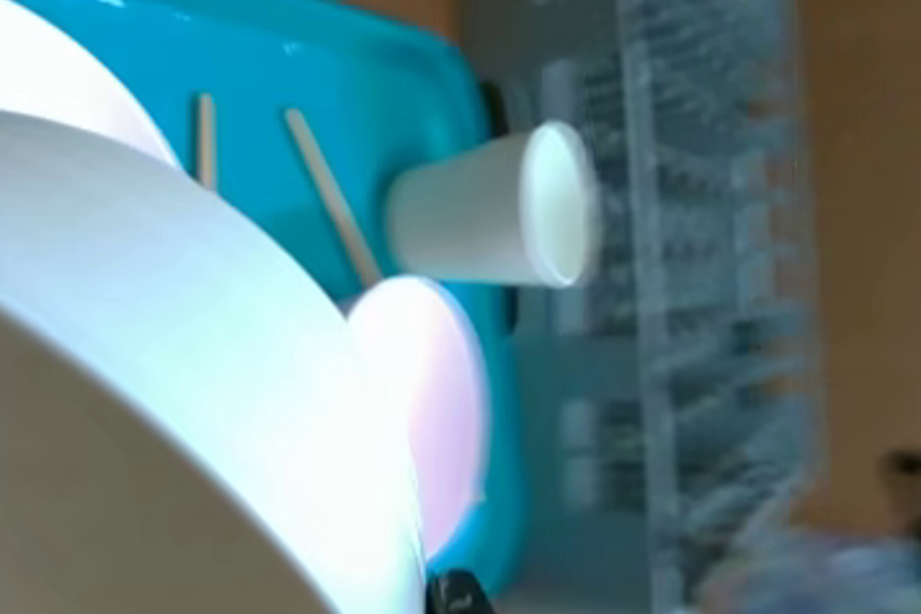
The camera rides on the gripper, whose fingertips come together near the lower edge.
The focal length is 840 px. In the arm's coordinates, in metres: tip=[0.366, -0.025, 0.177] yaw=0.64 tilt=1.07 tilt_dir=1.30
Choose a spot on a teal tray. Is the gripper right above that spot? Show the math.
Teal tray: at (192, 29)
Where the gripper would land: (33, 534)
Gap right in the picture ≈ 0.118 m
Gap up in the picture ≈ 0.159 m
Picture right, in the arm's axes = (cos(yaw), sin(yaw)) = (cos(0.64), sin(0.64)) = (0.802, 0.597)
Picture up, in the arm's axes = (-sin(yaw), cos(yaw)) = (-0.597, 0.802)
Move = gap right × picture right + gap up × picture up = 0.118 × (0.802, 0.597) + 0.159 × (-0.597, 0.802) = (0.000, 0.198) m
Target = tip + move = (0.366, -0.025) + (0.000, 0.198) = (0.366, 0.173) m
Distance to move = √(0.000² + 0.198²) = 0.198 m
Lined up (within 0.02 m)? 0.198 ≥ 0.02, so no
